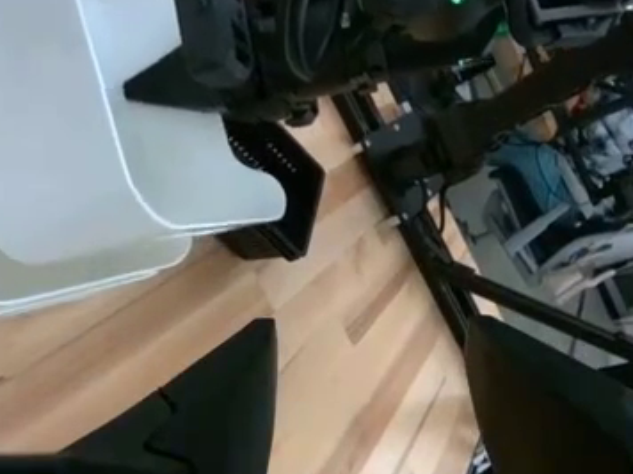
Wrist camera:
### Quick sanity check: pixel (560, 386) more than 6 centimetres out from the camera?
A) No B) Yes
B

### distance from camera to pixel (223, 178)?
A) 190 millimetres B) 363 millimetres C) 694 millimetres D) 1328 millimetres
B

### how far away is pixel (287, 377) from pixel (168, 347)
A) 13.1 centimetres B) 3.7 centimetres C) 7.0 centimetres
A

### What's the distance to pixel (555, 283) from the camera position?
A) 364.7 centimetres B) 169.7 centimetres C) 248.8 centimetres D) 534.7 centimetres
C

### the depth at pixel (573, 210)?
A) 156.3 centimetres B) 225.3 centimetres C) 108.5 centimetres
B

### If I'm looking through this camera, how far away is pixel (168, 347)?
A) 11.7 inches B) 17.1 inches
B

